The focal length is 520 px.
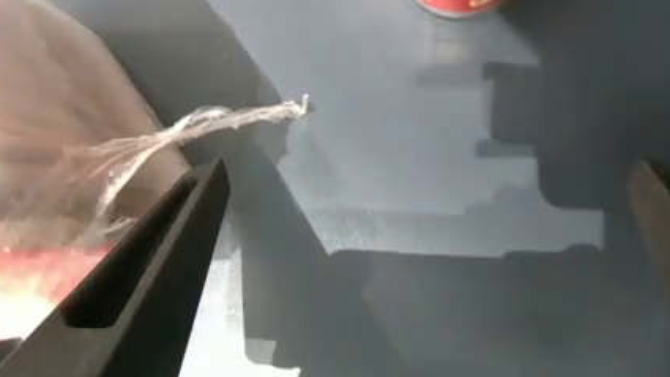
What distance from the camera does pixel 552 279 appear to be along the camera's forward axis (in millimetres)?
119

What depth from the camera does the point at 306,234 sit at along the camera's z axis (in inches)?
5.36

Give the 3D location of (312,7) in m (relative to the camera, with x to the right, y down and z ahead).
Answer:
(-0.005, -0.049, 0.143)

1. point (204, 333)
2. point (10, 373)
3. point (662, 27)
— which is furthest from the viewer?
point (204, 333)

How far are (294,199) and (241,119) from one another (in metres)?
0.027

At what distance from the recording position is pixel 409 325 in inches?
4.99

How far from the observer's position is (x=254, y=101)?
0.473 feet

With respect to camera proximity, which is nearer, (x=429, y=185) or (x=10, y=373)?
(x=10, y=373)

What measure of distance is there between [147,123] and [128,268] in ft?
0.178

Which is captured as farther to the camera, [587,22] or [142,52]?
[142,52]

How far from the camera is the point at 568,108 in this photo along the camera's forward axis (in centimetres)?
12.3

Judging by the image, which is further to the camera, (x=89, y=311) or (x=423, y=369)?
(x=423, y=369)

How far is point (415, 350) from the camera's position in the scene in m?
0.126

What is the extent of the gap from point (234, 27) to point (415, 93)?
55 millimetres

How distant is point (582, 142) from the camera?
0.121m

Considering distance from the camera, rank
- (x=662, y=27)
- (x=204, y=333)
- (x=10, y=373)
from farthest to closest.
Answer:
1. (x=204, y=333)
2. (x=662, y=27)
3. (x=10, y=373)

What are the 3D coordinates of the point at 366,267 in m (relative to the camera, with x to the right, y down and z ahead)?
(0.008, 0.020, 0.131)

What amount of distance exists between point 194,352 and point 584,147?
4.45 inches

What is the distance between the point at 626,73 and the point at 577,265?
49 millimetres

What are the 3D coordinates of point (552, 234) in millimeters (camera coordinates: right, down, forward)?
(53, 11, 121)

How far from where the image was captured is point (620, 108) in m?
0.120

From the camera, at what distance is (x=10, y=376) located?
0.075 meters

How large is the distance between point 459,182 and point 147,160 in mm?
74
